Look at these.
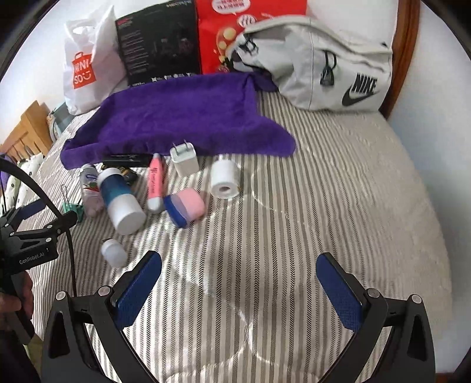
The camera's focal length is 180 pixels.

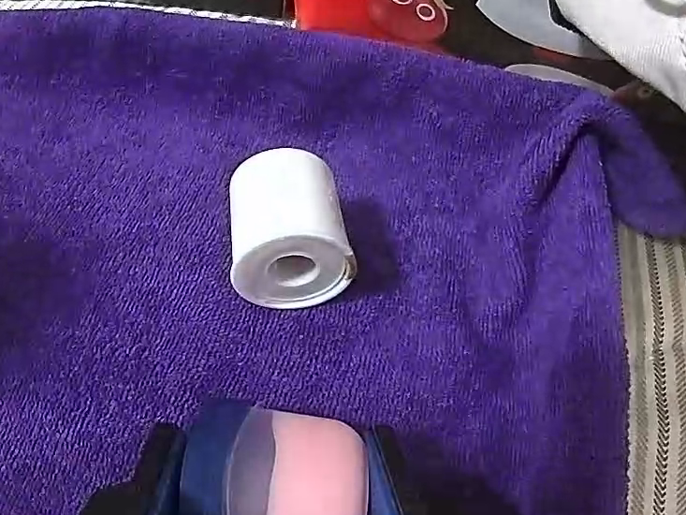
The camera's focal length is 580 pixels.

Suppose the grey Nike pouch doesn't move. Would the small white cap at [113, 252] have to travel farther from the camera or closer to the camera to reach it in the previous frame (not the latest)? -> farther
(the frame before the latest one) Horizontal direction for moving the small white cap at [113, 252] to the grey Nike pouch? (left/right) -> right
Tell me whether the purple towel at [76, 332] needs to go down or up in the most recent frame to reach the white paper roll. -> up
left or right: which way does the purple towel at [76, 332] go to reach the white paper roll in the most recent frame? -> right
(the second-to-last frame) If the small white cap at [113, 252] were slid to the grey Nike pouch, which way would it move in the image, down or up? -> up
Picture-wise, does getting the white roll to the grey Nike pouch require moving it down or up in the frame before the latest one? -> up
